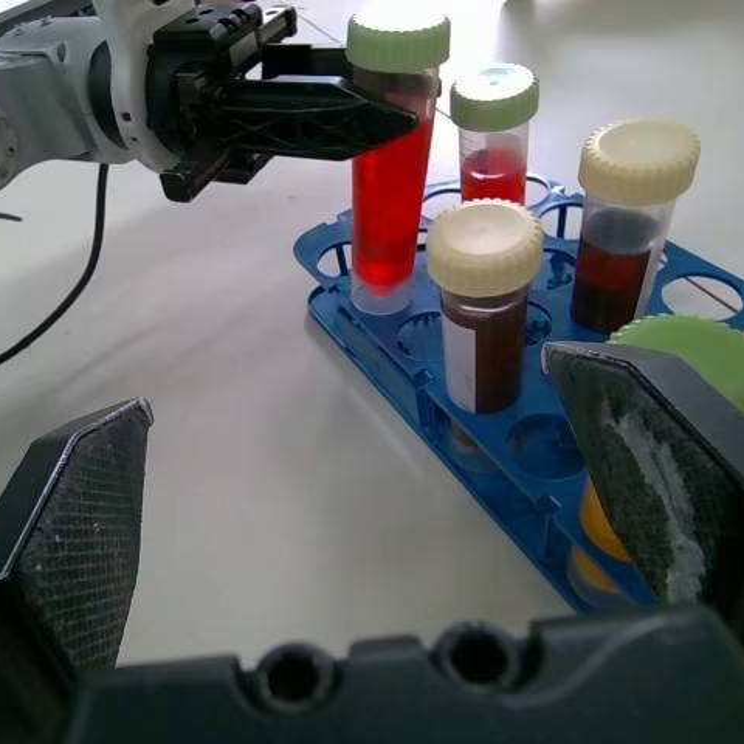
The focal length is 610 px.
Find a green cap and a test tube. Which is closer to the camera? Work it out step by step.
Green cap: at (495, 99), depth ≈ 22.2 cm
Test tube: at (639, 161), depth ≈ 18.8 cm
Depths: 18.8 < 22.2
Answer: test tube
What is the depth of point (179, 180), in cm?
21.7
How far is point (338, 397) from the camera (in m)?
0.298
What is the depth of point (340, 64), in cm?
24.0
